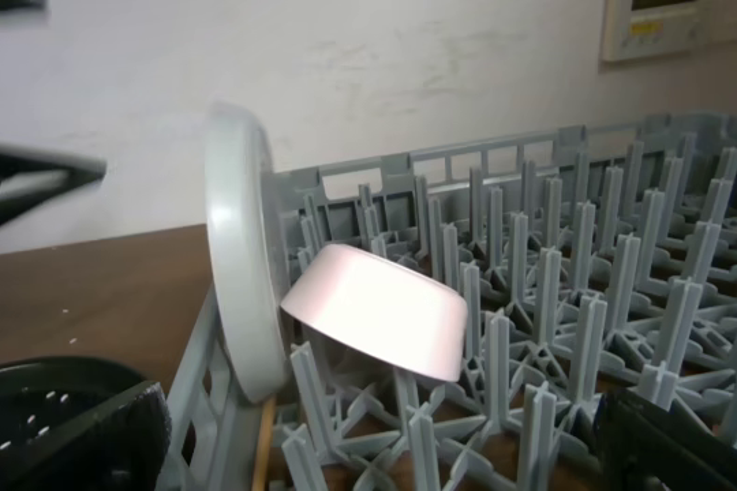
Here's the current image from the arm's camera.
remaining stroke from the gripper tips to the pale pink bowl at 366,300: 13.0 cm
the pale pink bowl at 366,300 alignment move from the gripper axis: left 0.6 cm, down 5.4 cm
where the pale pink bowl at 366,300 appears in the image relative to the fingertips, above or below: above
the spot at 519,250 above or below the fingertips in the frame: above
